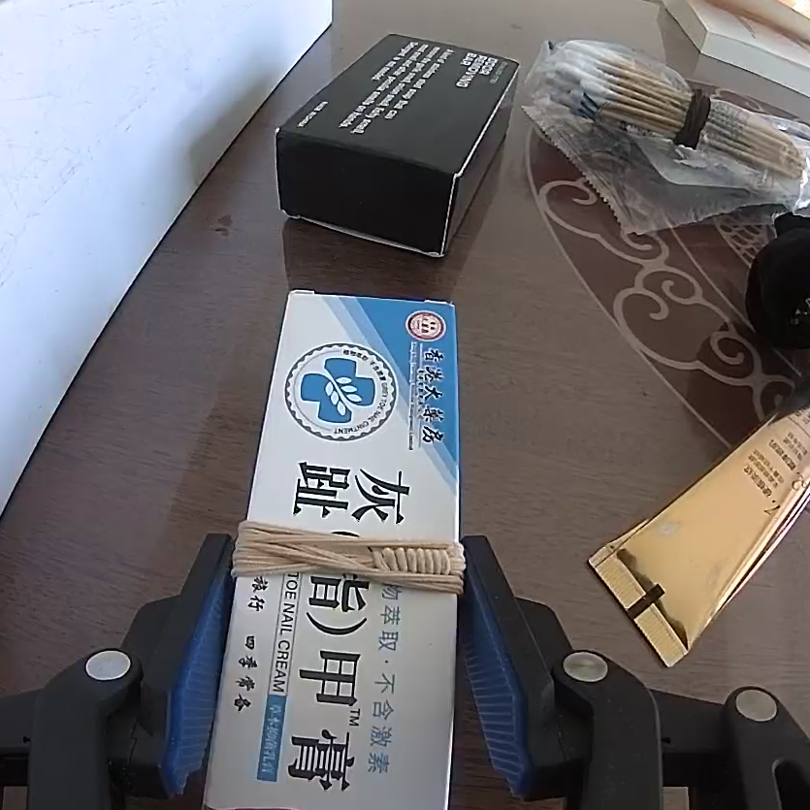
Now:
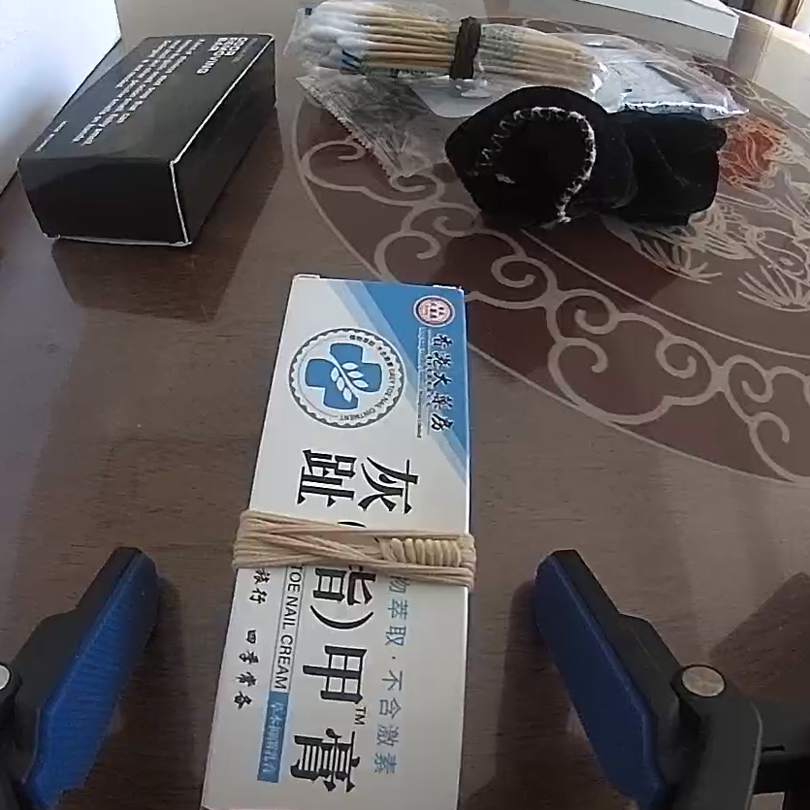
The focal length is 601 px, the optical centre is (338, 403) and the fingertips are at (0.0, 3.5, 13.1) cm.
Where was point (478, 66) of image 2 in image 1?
[703, 138]
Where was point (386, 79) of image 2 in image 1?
[614, 129]
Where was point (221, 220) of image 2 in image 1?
[464, 237]
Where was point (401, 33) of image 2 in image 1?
[640, 90]
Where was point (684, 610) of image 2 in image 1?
out of view
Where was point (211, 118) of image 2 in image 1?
[482, 138]
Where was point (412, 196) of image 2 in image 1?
[642, 254]
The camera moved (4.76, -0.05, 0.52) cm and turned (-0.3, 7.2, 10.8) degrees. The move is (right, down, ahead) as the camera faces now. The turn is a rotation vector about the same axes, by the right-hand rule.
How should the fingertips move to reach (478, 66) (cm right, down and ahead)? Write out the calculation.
Match in image 1: (703, 138)
Lens distortion: too large to triangulate
Depth by eye ≈ 21.3 cm
Right of the camera ≈ 5.7 cm
Down from the camera ≈ -13.8 cm
From the fingertips = (right, down, depth) - fingertips = (5.7, -13.8, 21.3) - (0.0, 3.5, 13.1) = (5.7, -17.3, 8.2) cm
Between the fingers? no
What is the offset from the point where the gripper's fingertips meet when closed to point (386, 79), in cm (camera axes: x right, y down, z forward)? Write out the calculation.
Match in image 1: (614, 129)
Lens distortion: too large to triangulate
Depth by eye ≈ 23.1 cm
Right of the camera ≈ 2.1 cm
Down from the camera ≈ -14.0 cm
From the fingertips = (right, down, depth) - fingertips = (2.1, -14.0, 23.1) - (0.0, 3.5, 13.1) = (2.1, -17.5, 10.0) cm
Between the fingers? no
